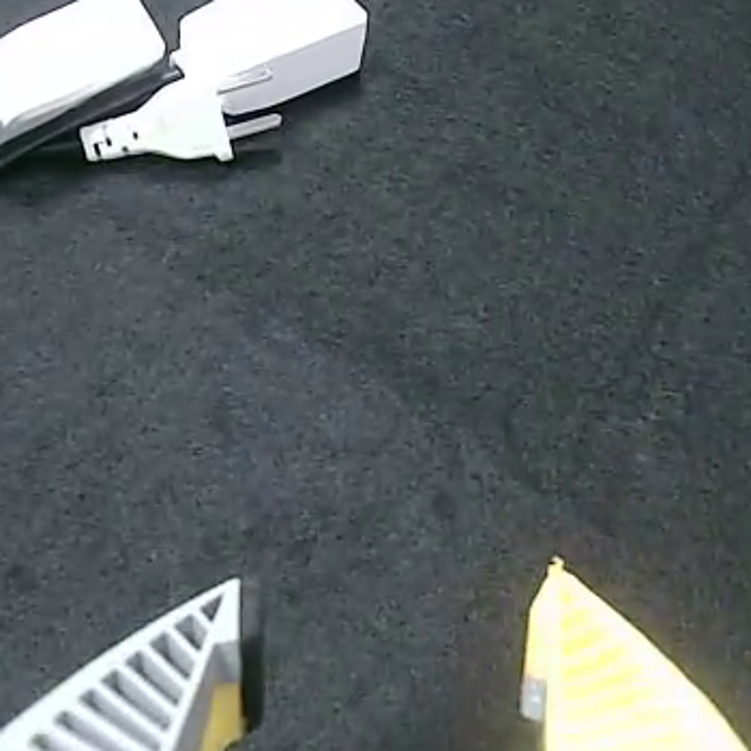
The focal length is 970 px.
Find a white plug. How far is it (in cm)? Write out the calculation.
Pixel: (179, 125)
Edge pixels: (179, 82), (180, 157)
Size in pixels = sqrt((180 - 179)^2 + (157 - 82)^2) = 75 px
True size ≈ 1.8 cm
Depth = focal length * true size / size in pixels = 970 * 1.8 / 75 = 23.3 cm
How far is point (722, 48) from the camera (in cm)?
29.9
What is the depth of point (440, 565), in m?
0.196
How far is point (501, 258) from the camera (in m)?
0.243
